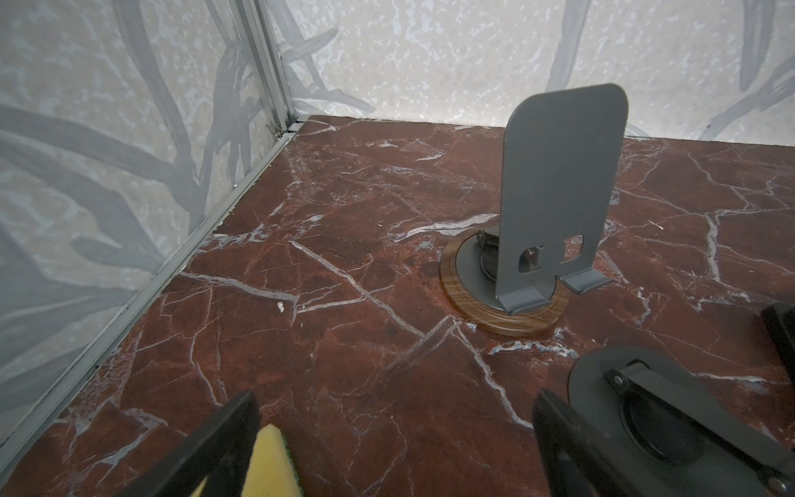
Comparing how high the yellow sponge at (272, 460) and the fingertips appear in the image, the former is lower.
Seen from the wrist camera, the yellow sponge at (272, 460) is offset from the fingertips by 5.6 cm to the left.
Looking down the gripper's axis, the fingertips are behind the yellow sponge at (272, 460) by 1.3 cm.
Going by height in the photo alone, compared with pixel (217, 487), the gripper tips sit higher.
